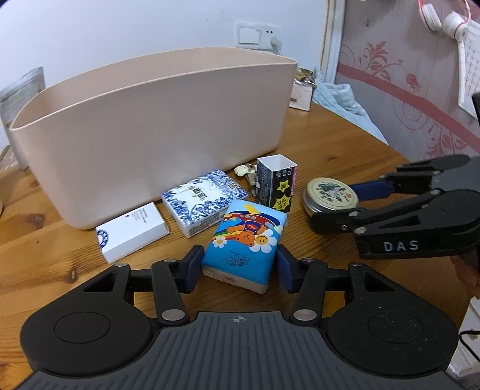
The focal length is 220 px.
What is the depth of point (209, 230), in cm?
18.9
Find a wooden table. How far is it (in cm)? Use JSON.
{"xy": [315, 143], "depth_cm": 31.1}
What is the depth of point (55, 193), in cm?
13.2
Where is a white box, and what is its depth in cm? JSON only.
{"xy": [132, 231], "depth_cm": 16.5}
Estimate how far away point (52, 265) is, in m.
0.145
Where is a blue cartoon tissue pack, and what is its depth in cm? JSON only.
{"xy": [244, 241], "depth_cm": 14.3}
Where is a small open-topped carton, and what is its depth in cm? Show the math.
Pixel: (277, 184)
Endpoints: (256, 180), (294, 185)
Apparent size = √((294 - 256)² + (185 - 180)²) = 38 px
True size ≈ 3.2 cm
Depth = focal length · true size / apparent size = 220 · 3.2 / 38 = 18.5 cm
